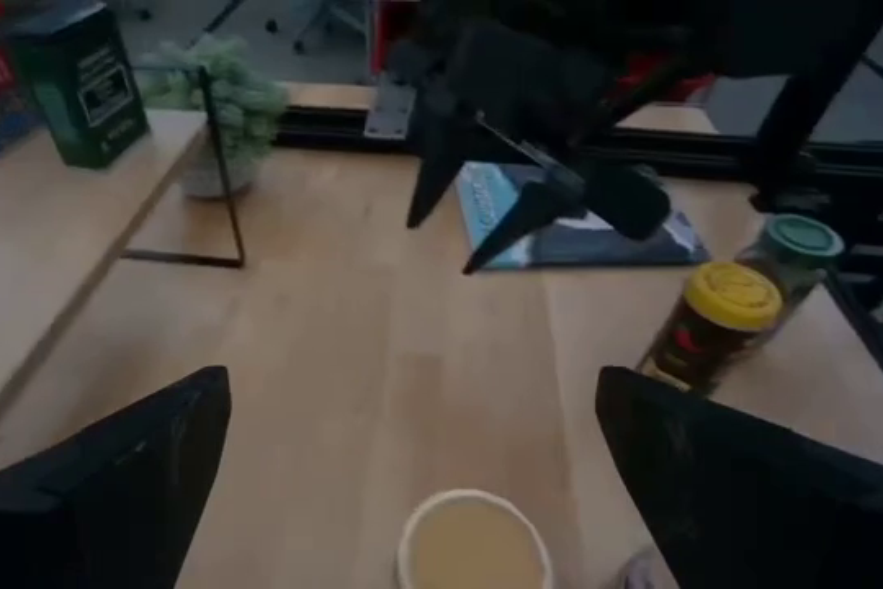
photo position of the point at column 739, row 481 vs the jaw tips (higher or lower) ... lower
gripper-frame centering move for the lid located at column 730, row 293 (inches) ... 7.8 right / 1.8 down
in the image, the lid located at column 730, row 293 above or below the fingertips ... above
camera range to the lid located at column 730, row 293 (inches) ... 11.9
